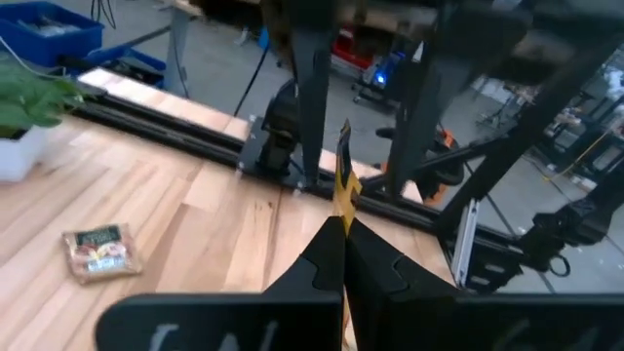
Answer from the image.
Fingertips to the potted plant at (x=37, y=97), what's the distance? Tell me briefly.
The fingertips are 15.6in from the potted plant at (x=37, y=97).

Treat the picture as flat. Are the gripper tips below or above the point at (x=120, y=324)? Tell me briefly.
The gripper tips appear above the point at (x=120, y=324) in the picture.

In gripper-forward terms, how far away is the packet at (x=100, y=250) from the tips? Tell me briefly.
Approximately 8.0in.

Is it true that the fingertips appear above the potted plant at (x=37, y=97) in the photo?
No.

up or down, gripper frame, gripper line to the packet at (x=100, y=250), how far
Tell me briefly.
You need 5.5in down.

